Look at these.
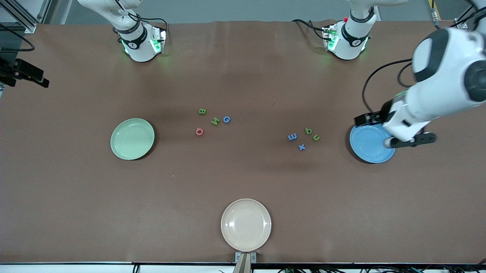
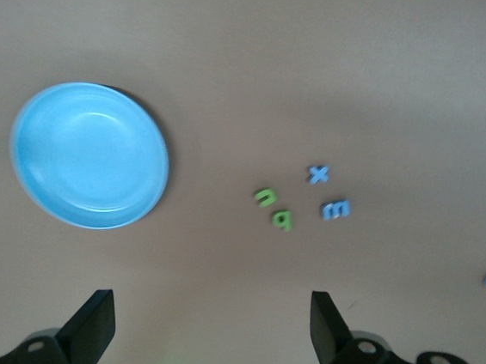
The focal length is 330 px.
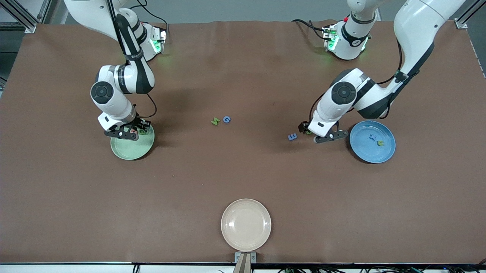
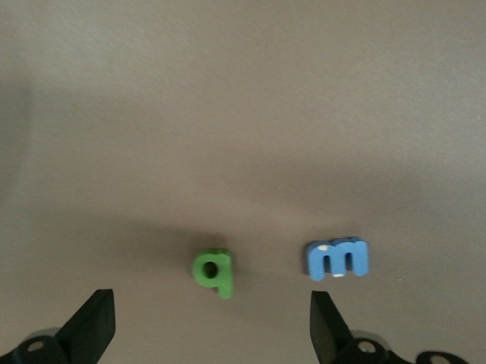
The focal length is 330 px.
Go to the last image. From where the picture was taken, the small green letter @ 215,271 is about 218 mm away.
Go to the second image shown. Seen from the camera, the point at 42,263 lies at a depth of 502 mm.
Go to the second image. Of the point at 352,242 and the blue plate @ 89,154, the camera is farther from the point at 352,242.
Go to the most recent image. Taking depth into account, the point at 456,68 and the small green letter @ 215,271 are 190 mm apart.
